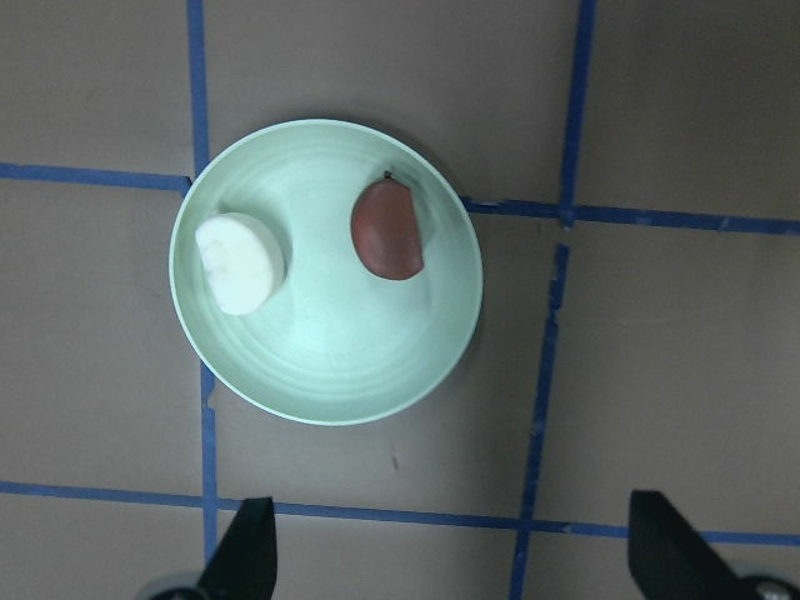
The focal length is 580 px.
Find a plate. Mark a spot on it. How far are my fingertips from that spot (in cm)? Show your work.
Where the fingertips would meet: pixel (448, 510), depth ≈ 16.0 cm
Plate: pixel (348, 344), depth ≈ 40.6 cm
Ahead = object depth - fingertip depth = 40.6 - 16.0 = 24.6 cm
Right of the fingertips ≈ -5.1 cm
Down from the fingertips ≈ -2.8 cm
Total distance = √(ahead² + right² + down²) = √(24.6² + (-5.1)² + (-2.8)²) = 25.3 cm
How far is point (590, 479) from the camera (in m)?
0.437
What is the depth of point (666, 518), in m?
0.130
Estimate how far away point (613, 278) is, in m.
0.396
